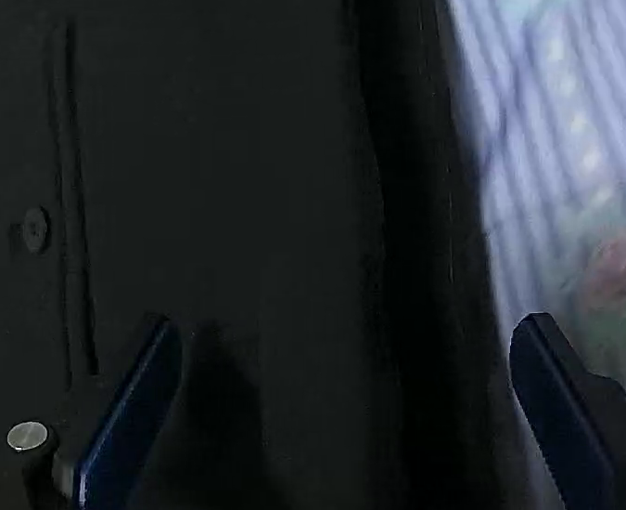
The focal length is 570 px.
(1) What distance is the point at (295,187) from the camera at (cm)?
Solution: 12.1 centimeters
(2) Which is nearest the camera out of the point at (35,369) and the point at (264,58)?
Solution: the point at (264,58)
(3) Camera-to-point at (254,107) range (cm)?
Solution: 12.7 centimeters
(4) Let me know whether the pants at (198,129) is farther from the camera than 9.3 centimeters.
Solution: yes
